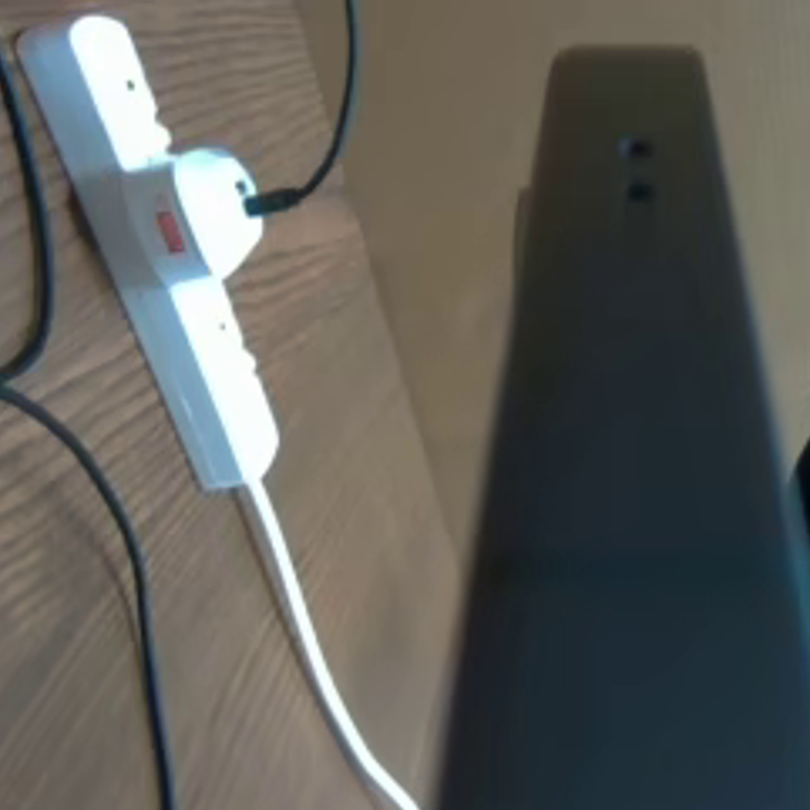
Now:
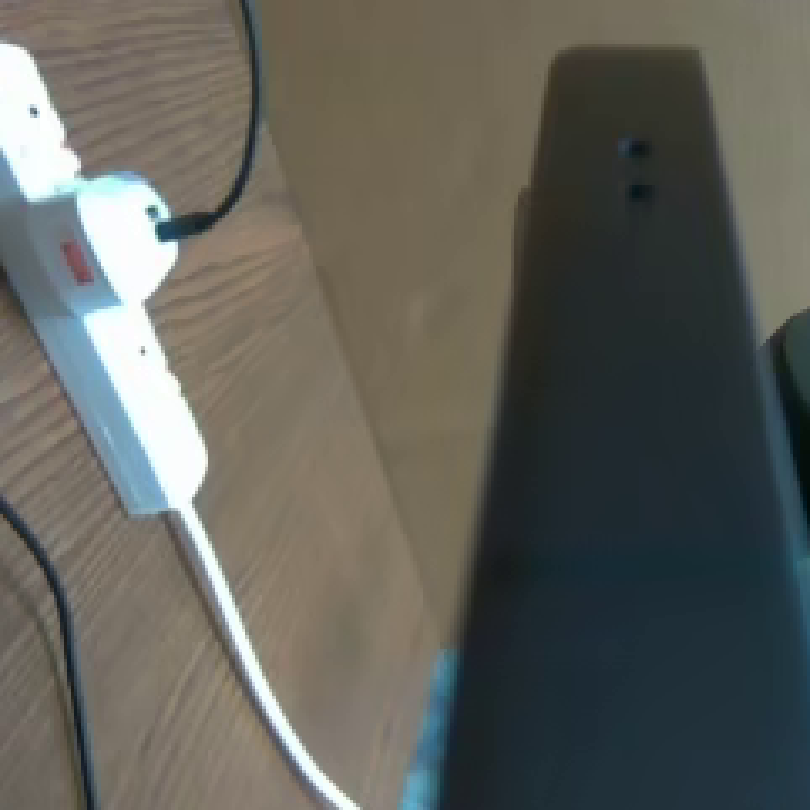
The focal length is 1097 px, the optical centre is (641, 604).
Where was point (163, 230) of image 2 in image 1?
[250, 205]
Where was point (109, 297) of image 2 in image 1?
[198, 267]
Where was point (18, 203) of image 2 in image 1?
[114, 173]
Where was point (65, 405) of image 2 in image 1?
[147, 375]
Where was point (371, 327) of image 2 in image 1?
[423, 324]
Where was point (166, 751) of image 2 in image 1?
[232, 724]
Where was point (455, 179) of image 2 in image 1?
[512, 178]
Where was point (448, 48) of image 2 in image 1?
[511, 49]
